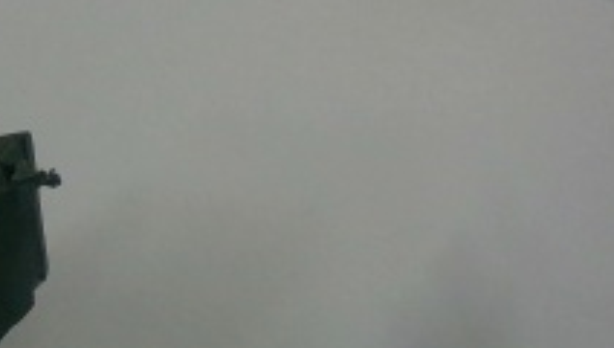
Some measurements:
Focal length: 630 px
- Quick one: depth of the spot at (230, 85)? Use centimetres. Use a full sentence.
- The spot at (230, 85) lies at roughly 20.0 cm from the camera.
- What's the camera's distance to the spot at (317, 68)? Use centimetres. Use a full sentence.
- The distance between the camera and the spot at (317, 68) comes out to 20.9 cm.
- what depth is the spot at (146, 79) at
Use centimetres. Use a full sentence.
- In this image, the depth of the spot at (146, 79) is roughly 19.7 cm.
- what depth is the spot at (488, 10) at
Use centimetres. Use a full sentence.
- Measured from the camera, the spot at (488, 10) is 23.7 cm away.
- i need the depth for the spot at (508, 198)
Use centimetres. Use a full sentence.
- In this image, the depth of the spot at (508, 198) is roughly 18.5 cm.
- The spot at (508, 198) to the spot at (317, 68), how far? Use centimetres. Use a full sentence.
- The distance separating the spot at (508, 198) and the spot at (317, 68) is roughly 7.4 cm.
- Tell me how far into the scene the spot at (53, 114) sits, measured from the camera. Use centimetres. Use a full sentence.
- Relative to the camera, the spot at (53, 114) sits at a depth of 18.5 cm.
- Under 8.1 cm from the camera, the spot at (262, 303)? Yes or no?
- no
